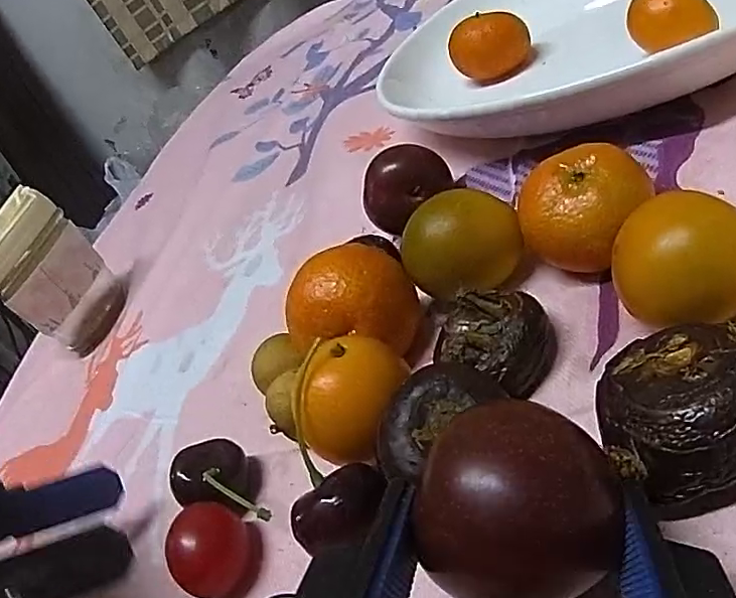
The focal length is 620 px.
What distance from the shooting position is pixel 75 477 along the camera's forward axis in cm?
22.3

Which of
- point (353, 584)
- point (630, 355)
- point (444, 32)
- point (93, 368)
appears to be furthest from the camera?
point (93, 368)

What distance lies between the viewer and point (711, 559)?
80mm

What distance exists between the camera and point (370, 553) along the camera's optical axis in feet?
0.310

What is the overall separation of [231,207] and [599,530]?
1.257 ft

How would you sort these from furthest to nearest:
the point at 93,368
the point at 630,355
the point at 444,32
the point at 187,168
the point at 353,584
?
the point at 187,168
the point at 93,368
the point at 444,32
the point at 630,355
the point at 353,584

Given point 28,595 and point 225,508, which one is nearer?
point 28,595

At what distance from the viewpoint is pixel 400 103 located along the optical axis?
302 mm

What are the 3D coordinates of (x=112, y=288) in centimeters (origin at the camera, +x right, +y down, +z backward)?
(-20.2, -1.1, -45.7)

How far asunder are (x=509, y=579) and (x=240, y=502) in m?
0.123

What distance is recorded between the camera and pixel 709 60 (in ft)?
0.593

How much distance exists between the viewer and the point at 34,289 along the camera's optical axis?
407 mm

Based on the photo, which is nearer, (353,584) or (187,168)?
(353,584)

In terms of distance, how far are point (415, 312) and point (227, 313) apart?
0.153 m

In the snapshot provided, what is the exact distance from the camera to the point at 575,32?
311mm

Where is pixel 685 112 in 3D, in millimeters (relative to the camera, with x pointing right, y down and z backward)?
(118, -75, -208)

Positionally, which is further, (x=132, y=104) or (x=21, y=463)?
(x=132, y=104)

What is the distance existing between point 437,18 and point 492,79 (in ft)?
0.309

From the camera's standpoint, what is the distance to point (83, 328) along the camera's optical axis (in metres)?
0.439

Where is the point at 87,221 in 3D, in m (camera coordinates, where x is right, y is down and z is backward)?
(-0.819, -0.225, -1.649)

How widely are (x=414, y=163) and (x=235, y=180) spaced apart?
0.864 feet

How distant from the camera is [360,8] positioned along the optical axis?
0.660 metres

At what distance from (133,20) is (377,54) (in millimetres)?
1100
